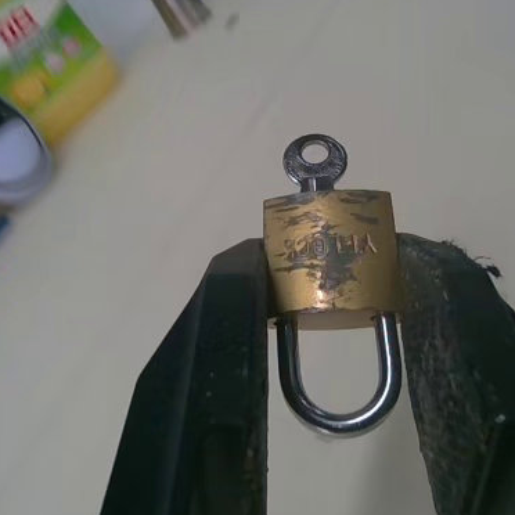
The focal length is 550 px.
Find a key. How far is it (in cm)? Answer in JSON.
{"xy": [314, 162], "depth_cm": 10.2}
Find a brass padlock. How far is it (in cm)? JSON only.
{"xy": [331, 255], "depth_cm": 8.8}
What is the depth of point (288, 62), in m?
0.417
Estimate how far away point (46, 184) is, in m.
0.511
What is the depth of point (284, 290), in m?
0.088
